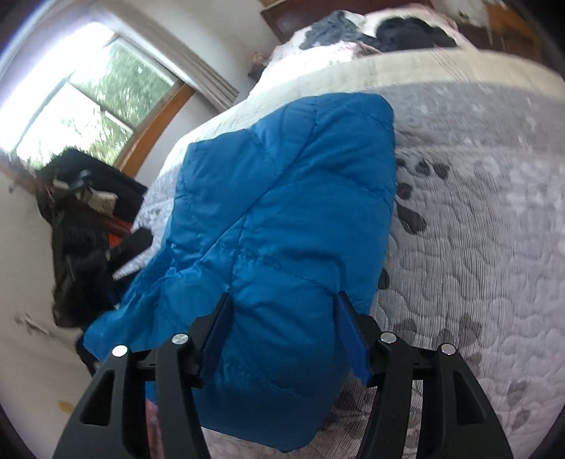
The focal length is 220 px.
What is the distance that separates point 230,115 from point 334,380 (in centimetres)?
65.5

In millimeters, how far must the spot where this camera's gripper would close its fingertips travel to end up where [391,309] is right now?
82

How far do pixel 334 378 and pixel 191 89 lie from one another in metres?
2.236

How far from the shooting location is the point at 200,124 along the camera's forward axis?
1.655 metres

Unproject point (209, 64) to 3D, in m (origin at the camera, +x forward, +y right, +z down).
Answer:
(1.580, -0.749, -1.819)

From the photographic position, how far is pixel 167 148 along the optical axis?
1453mm

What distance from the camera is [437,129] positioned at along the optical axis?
0.180 metres

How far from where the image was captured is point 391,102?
231 millimetres

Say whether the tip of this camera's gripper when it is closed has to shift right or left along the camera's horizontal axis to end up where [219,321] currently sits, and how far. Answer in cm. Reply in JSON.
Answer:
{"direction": "left", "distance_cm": 3.1}

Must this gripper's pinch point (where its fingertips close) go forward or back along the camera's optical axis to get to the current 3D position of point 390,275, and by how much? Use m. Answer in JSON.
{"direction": "forward", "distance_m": 0.023}

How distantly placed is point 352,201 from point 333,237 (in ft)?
0.090

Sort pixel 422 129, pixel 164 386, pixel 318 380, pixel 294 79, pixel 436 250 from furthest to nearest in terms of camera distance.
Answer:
pixel 294 79, pixel 422 129, pixel 436 250, pixel 318 380, pixel 164 386

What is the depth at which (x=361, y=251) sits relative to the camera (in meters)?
0.120

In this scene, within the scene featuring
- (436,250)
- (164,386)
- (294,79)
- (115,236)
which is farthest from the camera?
(115,236)

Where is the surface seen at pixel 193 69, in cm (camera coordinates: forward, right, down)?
(135.8, -79.5, -153.1)

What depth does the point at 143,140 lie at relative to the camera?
1.287m

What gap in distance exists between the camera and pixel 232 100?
1.738 meters

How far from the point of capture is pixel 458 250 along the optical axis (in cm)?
12.6

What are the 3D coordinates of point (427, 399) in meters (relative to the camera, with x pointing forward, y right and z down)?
(0.049, 0.052, 0.057)

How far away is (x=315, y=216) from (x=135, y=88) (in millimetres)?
2134

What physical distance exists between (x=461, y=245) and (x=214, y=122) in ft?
2.343

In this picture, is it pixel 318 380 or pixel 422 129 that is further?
pixel 422 129

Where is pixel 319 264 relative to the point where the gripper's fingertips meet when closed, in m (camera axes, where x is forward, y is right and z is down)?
(-0.010, 0.020, -0.023)

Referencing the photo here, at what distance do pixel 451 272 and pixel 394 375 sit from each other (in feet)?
0.380

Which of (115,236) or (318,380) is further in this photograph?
(115,236)

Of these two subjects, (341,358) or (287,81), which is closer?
(341,358)

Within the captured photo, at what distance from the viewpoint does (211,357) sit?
76 mm
